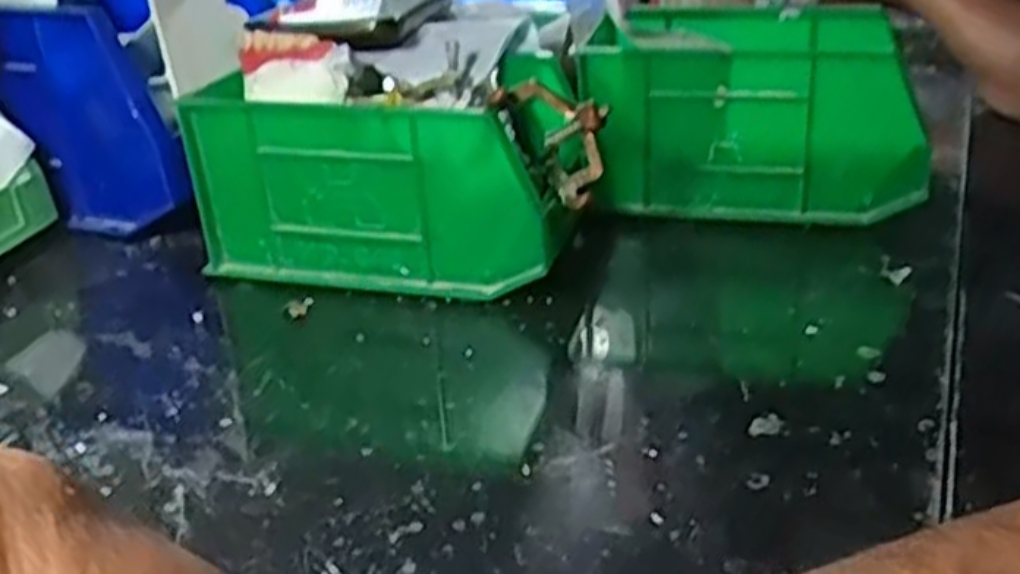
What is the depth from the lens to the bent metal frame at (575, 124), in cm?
44.3
